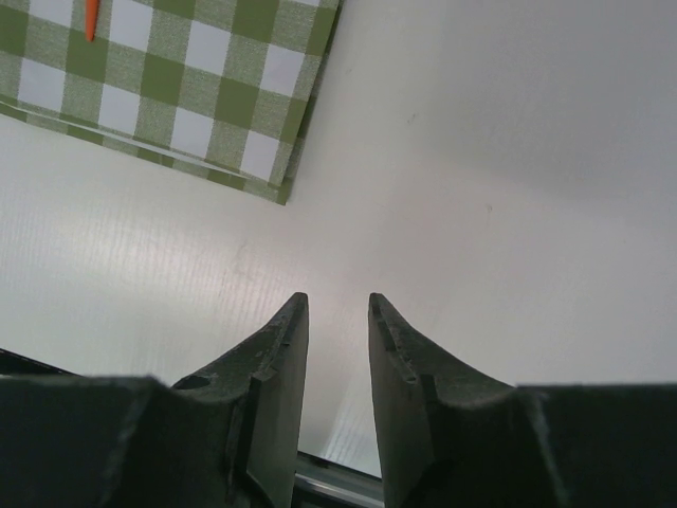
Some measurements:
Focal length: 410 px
The cloth @ (191, 86) lies at roughly 24.9 cm from the camera.
The segment joining the point at (2, 310) and the point at (400, 481) has a length of 34.5 cm.
The distance between the lens and the point at (2, 310) is 30.3 cm.
The range from the camera to the point at (400, 481) is 7.8 cm.
